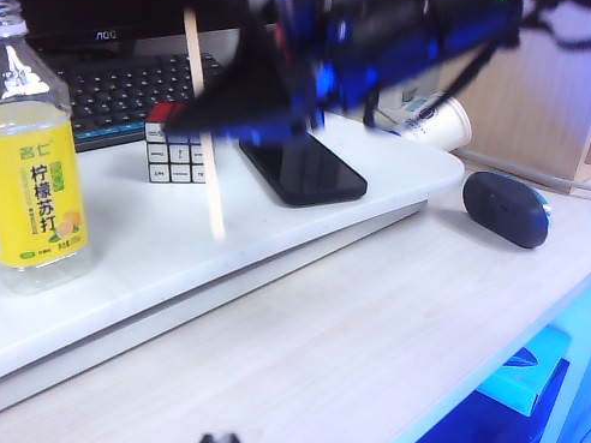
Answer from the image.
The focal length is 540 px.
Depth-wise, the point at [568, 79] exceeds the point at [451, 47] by 12.9 in.
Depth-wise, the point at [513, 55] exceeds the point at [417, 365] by 10.6 in.
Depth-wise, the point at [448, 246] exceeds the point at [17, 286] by 7.9 in.
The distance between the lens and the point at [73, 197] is 13.1 in.
